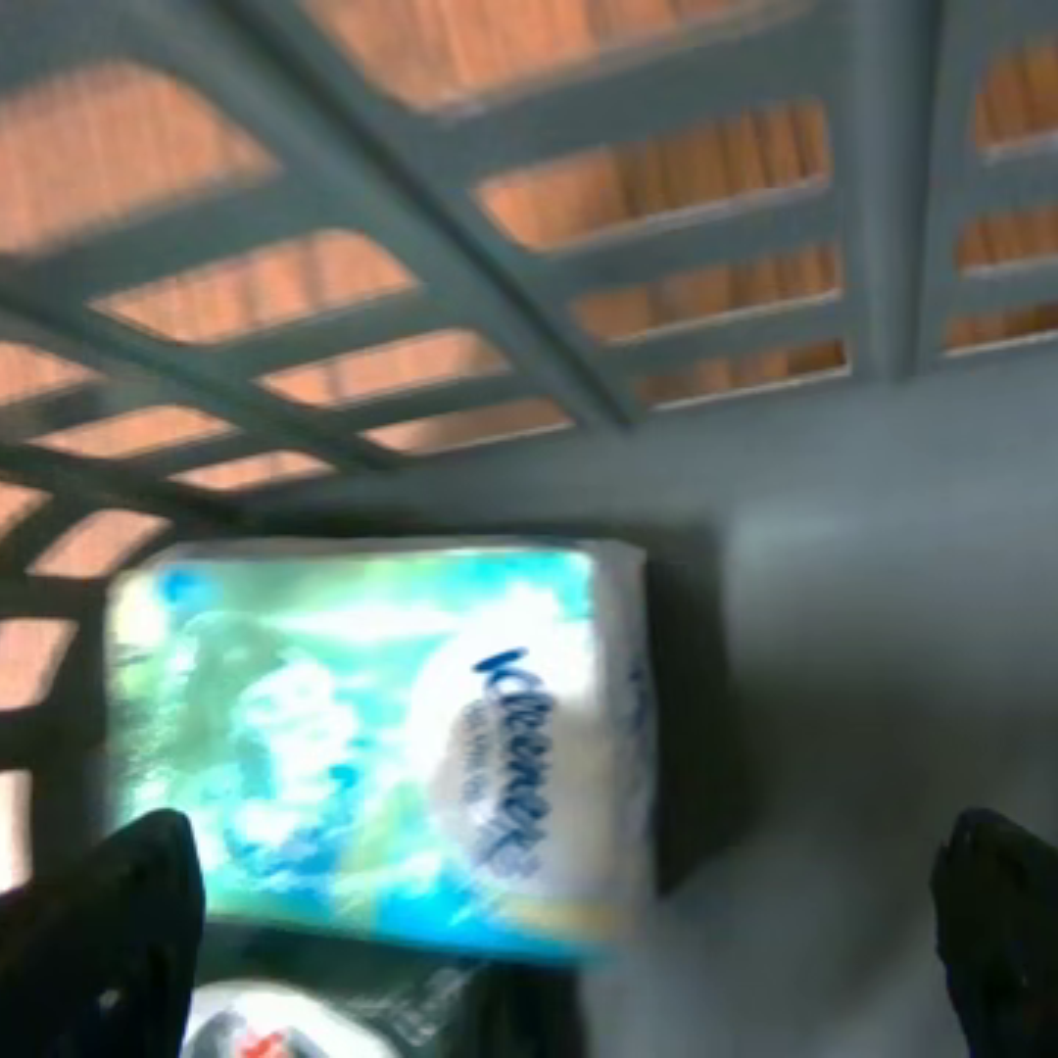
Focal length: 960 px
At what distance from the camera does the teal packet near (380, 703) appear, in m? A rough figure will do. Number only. 0.13
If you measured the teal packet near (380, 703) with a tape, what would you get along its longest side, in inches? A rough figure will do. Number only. 3
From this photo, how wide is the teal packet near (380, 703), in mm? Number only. 53
